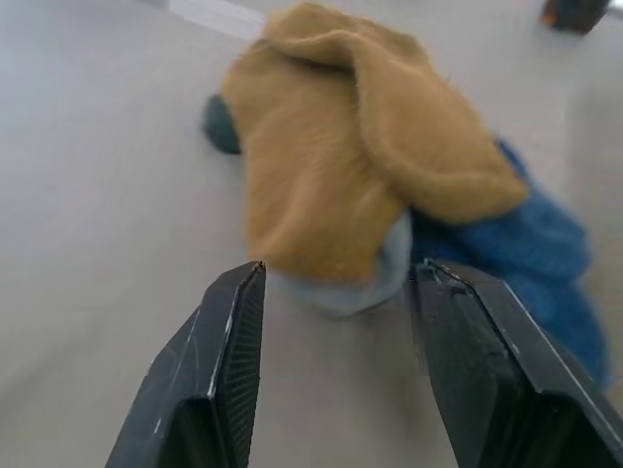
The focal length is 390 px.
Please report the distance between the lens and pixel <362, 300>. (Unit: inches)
4.8 inches
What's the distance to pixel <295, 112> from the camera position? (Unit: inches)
6.3 inches
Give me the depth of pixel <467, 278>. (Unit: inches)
3.0 inches
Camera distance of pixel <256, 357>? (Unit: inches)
3.3 inches
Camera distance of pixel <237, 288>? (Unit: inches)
3.1 inches
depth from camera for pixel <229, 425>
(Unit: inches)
2.5 inches
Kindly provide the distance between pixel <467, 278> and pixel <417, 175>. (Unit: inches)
2.1 inches
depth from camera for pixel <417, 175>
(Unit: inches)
4.8 inches
